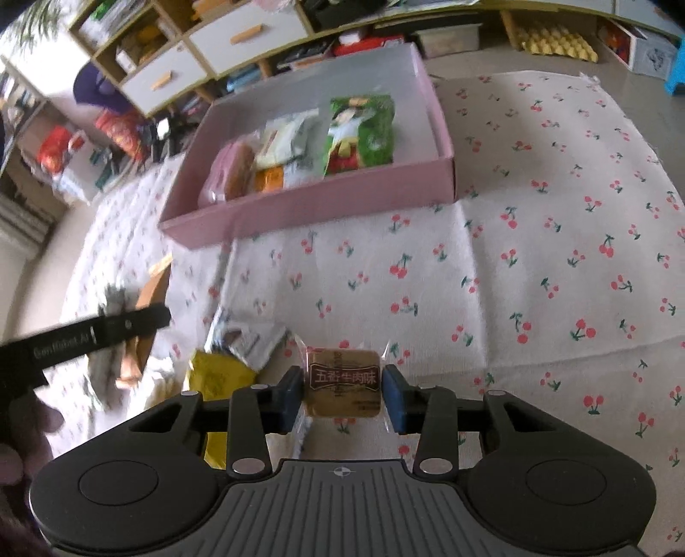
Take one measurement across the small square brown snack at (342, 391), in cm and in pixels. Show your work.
Real span: about 3.0 cm
Edge pixels: (342, 418), (343, 349)
Span in pixels = sqrt((343 - 342)^2 + (418 - 349)^2) = 69 px
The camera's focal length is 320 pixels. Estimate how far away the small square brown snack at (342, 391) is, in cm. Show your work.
Depth = focal length * real span / span in pixels = 320 * 3.0 / 69 = 13.9 cm
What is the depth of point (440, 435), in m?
0.068
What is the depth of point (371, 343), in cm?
19.7
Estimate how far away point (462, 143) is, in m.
0.234
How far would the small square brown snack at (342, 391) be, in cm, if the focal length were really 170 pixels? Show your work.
Depth = focal length * real span / span in pixels = 170 * 3.0 / 69 = 7.4 cm
